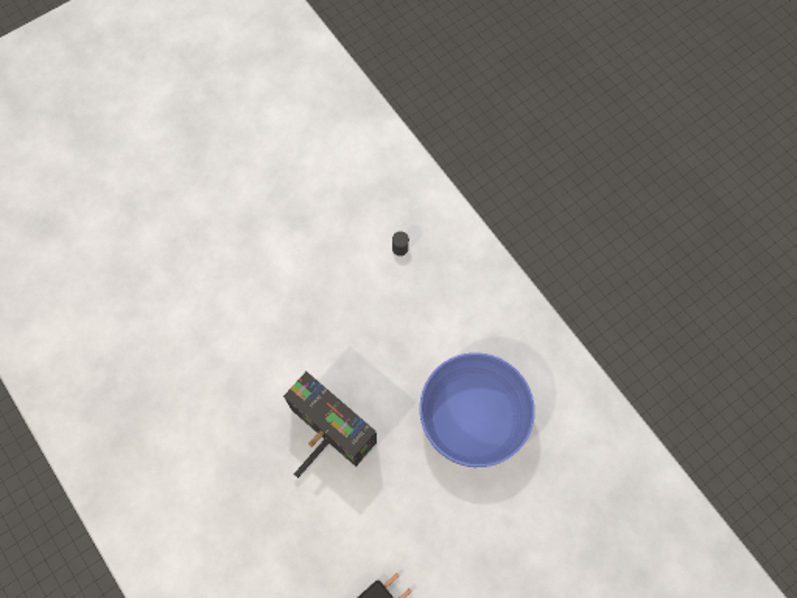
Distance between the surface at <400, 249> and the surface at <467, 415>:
19.5 cm
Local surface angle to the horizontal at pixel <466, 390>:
0 degrees
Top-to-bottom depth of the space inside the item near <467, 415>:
4.5 cm
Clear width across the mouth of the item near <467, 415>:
11.1 cm
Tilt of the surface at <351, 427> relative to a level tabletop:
0 degrees
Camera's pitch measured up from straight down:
19 degrees
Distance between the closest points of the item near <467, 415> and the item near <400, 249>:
14.0 cm
